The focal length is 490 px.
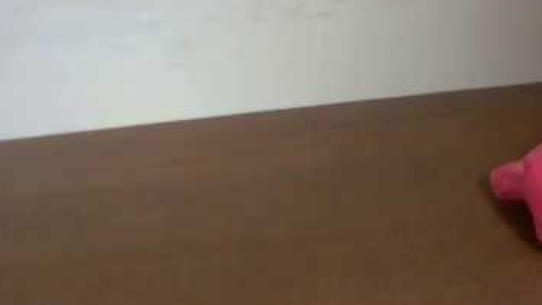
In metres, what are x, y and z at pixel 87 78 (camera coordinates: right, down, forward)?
(-0.223, -0.090, 0.603)

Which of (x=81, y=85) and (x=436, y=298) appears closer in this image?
(x=436, y=298)

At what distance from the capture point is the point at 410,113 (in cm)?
58.3

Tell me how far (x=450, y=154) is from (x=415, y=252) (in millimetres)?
159

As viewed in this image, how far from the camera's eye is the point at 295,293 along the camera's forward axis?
0.343 metres

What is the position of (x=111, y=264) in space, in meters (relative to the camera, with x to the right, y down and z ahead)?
(-0.127, 0.090, 0.392)

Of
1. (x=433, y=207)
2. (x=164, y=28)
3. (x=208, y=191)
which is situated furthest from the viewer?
(x=164, y=28)

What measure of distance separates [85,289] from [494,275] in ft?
0.973

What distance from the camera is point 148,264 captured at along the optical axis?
387 mm

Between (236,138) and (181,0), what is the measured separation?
6.65 inches

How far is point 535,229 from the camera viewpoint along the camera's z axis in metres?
0.374

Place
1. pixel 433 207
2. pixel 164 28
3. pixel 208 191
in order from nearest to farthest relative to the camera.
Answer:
1. pixel 433 207
2. pixel 208 191
3. pixel 164 28

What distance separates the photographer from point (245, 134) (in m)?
0.574

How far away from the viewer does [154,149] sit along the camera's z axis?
0.567 m

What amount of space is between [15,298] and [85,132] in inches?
11.53

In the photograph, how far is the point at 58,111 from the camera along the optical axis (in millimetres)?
621

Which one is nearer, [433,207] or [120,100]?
[433,207]

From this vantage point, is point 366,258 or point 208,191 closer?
point 366,258

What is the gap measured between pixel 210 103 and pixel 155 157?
4.40 inches

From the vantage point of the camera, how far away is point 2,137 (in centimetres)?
63.5

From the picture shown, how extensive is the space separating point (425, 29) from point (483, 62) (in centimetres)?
9.1

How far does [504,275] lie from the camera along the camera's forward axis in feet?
1.102

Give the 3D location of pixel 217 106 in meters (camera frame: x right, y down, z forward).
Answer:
(-0.067, -0.057, 0.627)
